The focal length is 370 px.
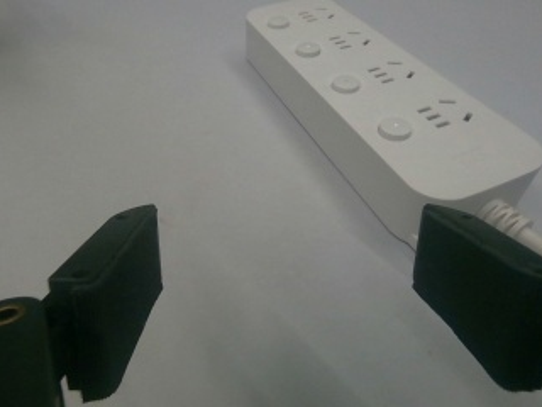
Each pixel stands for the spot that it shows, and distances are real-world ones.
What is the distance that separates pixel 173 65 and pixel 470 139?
209 millimetres

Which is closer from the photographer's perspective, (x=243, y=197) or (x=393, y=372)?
(x=393, y=372)

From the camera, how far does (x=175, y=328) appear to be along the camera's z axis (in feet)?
0.468

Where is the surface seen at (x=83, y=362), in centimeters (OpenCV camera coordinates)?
(-3.3, 2.8, 6.3)

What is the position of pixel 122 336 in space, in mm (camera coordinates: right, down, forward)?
(-29, 26, 71)

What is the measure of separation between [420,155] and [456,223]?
80 mm

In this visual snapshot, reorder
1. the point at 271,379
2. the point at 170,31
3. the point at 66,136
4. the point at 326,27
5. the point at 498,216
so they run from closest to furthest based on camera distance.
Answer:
the point at 271,379 < the point at 498,216 < the point at 66,136 < the point at 326,27 < the point at 170,31

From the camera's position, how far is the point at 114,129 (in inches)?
8.81

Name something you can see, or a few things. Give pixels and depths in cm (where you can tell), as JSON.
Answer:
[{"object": "cable", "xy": [532, 236]}, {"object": "strip", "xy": [387, 109], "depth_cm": 18.2}]

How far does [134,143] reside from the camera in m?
0.215

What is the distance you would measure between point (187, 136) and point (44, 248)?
0.099 meters

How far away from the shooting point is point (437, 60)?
27.4cm

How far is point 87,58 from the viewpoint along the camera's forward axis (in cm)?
28.2

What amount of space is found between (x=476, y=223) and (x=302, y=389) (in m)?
0.082

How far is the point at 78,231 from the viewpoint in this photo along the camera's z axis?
0.564 ft

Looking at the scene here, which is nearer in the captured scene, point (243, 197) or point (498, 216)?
point (498, 216)

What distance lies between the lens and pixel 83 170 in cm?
20.0

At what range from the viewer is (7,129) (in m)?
0.223
